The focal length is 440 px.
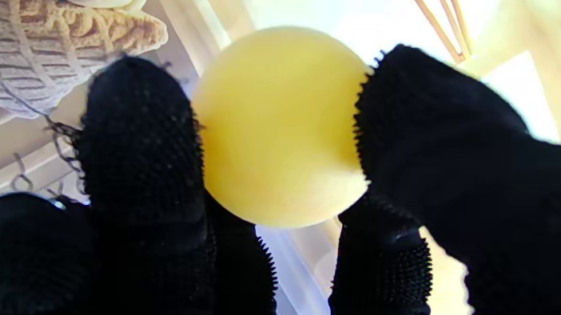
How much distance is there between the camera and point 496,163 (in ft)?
0.201

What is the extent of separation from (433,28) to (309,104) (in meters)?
0.632

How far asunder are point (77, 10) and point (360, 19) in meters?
0.359

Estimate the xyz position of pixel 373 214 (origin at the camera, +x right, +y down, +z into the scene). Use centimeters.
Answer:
(2.4, 1.5, 11.6)

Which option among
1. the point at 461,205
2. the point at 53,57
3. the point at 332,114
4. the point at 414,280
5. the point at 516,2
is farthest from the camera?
the point at 516,2

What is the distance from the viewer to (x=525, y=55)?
72.6 centimetres

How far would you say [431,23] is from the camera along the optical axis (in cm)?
66.2

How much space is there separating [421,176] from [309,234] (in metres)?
0.479

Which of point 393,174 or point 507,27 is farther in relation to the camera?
point 507,27

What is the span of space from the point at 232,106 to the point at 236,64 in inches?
0.43

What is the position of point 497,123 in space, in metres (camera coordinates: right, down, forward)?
(0.031, -0.005, 0.065)

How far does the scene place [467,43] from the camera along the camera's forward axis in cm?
68.2

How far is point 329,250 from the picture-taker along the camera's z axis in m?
0.543

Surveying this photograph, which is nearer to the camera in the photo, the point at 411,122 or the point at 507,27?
the point at 411,122

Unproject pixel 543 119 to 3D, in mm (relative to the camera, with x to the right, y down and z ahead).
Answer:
(414, -58, 722)

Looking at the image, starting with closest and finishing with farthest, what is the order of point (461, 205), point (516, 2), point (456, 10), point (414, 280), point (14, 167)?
point (461, 205) < point (414, 280) < point (14, 167) < point (456, 10) < point (516, 2)

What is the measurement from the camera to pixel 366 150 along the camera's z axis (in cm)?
7.9

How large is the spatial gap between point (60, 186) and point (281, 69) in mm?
430

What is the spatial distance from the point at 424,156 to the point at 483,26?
724 mm

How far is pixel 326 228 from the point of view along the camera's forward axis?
1.795ft

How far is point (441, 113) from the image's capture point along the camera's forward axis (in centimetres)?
6.9

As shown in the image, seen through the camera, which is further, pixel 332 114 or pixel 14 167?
pixel 14 167

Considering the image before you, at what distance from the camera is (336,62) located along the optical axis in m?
0.097
